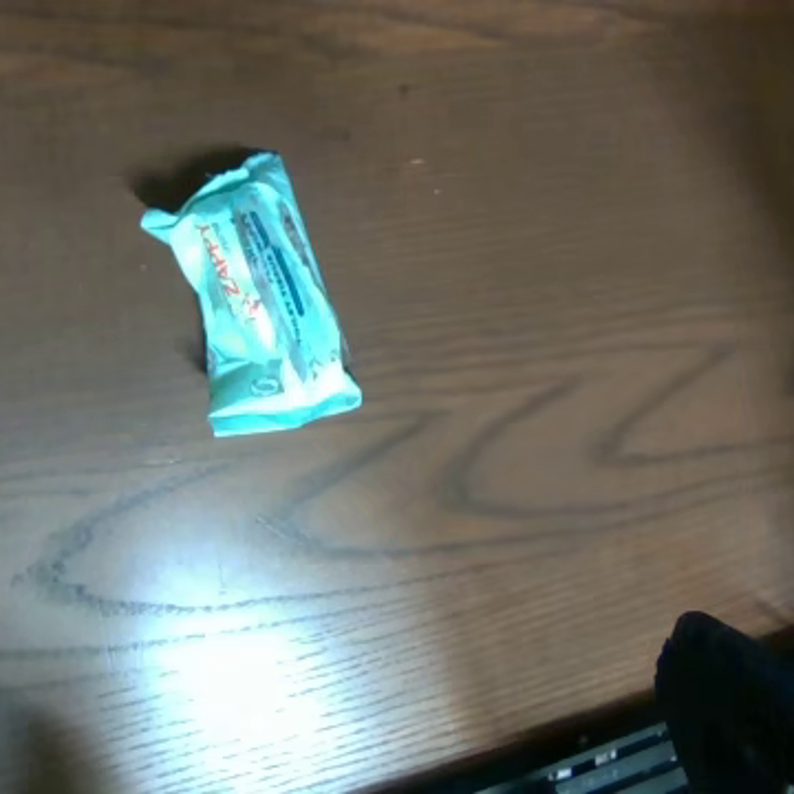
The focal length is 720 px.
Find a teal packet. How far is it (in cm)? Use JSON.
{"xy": [234, 234], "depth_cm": 30.0}
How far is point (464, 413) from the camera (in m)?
0.38
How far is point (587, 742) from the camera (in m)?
0.41
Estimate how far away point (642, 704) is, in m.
0.44
